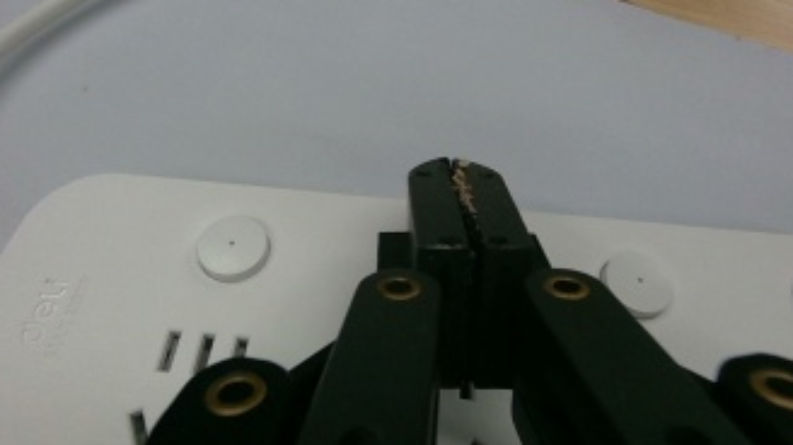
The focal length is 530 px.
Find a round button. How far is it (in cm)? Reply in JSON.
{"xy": [233, 247], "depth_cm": 10.8}
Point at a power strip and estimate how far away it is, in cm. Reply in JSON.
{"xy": [163, 274], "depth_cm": 10.6}
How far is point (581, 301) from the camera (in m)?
0.069
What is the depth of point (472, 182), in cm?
9.8
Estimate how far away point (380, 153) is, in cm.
17.0
